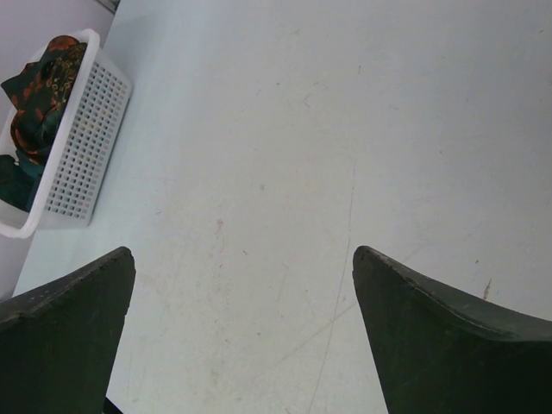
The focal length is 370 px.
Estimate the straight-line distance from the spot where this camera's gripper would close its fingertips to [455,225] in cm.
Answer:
22.8

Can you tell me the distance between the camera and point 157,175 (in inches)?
21.56

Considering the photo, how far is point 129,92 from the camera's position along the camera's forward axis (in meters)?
0.644

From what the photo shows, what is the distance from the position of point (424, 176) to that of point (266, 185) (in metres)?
0.170

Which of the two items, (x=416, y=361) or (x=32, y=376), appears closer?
(x=32, y=376)

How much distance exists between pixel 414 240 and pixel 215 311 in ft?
0.750

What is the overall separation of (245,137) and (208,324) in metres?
0.231

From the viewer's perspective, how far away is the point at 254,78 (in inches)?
19.24

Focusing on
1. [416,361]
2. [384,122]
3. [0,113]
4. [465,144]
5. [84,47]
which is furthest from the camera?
[0,113]

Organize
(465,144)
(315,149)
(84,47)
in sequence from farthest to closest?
(84,47), (315,149), (465,144)

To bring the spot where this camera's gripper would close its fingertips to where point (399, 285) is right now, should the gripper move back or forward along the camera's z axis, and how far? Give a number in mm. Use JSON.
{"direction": "back", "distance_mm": 42}

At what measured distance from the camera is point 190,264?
1.517 feet

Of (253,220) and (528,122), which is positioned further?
(253,220)

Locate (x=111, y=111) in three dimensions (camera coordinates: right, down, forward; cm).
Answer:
(-28.2, -16.3, 61.2)

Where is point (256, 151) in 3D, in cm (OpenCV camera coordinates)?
(-2.5, -6.8, 45.3)

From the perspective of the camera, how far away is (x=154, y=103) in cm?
60.6

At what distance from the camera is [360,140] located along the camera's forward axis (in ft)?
1.247

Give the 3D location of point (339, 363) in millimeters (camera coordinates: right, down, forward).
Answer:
(55, 138, 332)

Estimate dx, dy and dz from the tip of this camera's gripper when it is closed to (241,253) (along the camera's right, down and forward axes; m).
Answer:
(-0.026, 0.035, 0.274)

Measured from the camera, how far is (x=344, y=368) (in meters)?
0.328

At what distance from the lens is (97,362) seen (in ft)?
0.349

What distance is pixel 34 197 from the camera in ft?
1.787

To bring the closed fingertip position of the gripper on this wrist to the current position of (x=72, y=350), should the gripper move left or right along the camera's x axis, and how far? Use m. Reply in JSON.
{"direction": "left", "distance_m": 0.039}

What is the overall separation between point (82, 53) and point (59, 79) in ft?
0.211

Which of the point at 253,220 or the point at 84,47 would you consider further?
the point at 84,47

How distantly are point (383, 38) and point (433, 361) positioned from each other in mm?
384

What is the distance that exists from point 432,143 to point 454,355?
0.293 meters
